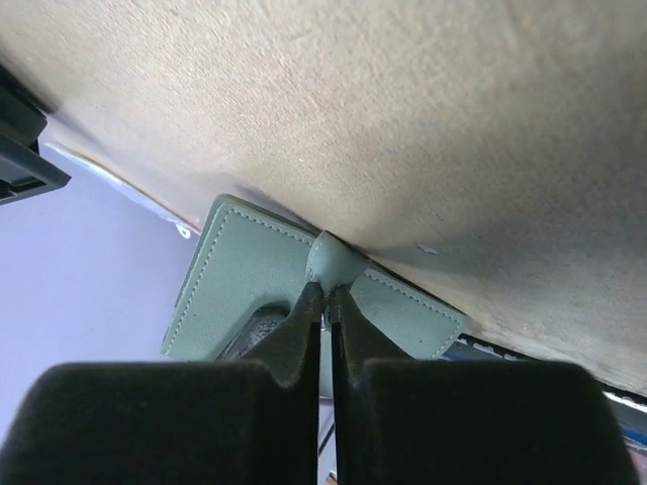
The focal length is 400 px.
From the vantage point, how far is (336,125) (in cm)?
6.7

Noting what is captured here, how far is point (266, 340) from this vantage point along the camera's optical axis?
91 millimetres

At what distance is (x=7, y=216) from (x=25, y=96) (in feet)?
1.42

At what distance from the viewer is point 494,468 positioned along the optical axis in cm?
2.9

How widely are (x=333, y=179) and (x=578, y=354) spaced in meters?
0.10

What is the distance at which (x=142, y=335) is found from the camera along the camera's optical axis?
25.35 inches

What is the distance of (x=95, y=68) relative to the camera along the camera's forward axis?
10.4cm

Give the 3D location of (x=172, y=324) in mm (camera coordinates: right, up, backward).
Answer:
(-62, -30, -156)

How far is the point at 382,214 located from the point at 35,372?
68.1 cm

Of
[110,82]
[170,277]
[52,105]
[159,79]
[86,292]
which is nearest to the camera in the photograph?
[159,79]

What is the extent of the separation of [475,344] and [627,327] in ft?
0.40

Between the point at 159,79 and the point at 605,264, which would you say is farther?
the point at 159,79

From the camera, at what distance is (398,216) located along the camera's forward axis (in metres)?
0.09

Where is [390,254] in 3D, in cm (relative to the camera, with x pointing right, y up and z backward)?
(2.0, -0.2, -12.9)

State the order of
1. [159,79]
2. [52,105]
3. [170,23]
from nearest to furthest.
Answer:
1. [170,23]
2. [159,79]
3. [52,105]

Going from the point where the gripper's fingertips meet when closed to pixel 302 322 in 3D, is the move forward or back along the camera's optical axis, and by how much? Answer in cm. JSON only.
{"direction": "back", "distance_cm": 4.8}

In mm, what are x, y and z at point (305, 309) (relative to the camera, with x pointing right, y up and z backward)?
(-7, -17, -112)

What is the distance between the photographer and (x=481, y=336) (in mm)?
183

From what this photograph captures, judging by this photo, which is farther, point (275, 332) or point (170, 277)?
point (170, 277)

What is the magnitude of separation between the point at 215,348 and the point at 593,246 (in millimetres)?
140

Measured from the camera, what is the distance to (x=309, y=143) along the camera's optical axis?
8.0 centimetres

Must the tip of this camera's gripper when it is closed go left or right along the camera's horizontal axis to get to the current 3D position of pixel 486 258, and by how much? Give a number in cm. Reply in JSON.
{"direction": "right", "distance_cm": 3.6}

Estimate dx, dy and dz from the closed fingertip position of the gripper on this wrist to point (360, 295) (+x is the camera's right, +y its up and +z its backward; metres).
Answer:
(0.013, -0.002, -0.003)

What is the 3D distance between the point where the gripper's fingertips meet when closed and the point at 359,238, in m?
0.03

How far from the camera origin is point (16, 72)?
164 millimetres

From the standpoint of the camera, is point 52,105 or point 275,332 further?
point 52,105

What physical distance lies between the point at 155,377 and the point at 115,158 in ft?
0.89
